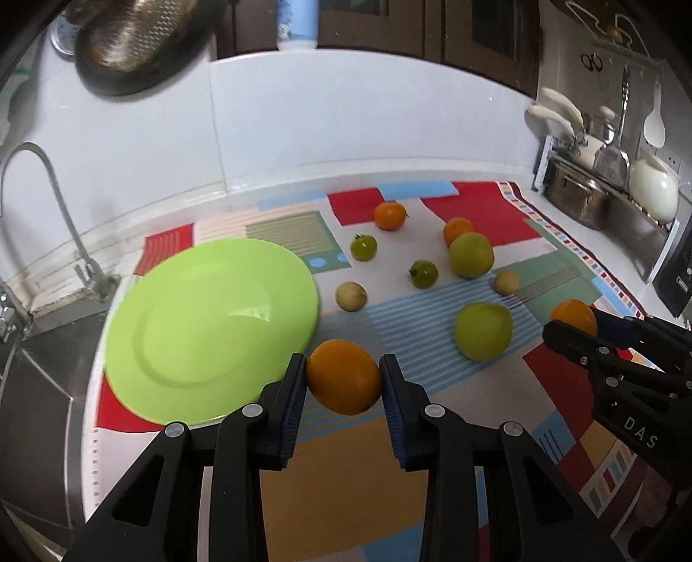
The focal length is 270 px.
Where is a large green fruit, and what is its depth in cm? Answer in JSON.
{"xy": [470, 254], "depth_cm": 24.8}
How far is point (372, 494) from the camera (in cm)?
12.8
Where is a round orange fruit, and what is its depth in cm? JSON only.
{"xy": [344, 376], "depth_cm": 10.3}
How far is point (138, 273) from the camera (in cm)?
26.6
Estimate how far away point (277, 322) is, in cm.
21.7
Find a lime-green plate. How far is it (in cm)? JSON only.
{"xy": [208, 329], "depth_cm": 21.7}
